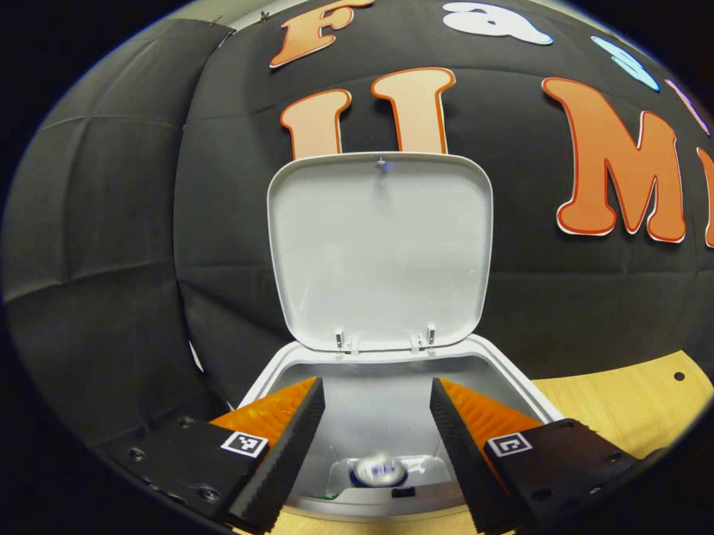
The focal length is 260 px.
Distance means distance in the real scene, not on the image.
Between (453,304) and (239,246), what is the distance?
1.563ft

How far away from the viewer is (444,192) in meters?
0.22

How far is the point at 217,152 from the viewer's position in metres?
0.49

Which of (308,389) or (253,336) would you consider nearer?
(308,389)

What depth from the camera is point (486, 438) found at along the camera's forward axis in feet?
0.24

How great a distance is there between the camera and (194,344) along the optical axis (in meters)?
0.58

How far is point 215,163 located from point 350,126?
0.34 m

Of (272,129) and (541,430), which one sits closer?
(541,430)

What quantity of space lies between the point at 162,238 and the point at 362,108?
1.871ft

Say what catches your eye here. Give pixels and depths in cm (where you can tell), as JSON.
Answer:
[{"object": "garbage bin", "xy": [511, 372], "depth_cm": 17.7}, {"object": "lid", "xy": [380, 250], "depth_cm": 23.8}, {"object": "pop can", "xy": [378, 470]}]

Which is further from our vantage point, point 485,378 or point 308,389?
point 485,378

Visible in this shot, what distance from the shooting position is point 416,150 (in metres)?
0.37

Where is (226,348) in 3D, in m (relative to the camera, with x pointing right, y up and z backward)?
(-0.357, -0.249, -0.590)

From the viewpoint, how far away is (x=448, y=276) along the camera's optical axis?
0.24 metres

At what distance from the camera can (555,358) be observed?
0.39m

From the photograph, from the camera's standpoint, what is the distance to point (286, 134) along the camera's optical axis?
465mm

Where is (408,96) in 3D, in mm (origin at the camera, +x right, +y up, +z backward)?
(81, 332, -331)

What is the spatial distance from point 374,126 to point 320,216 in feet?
0.96
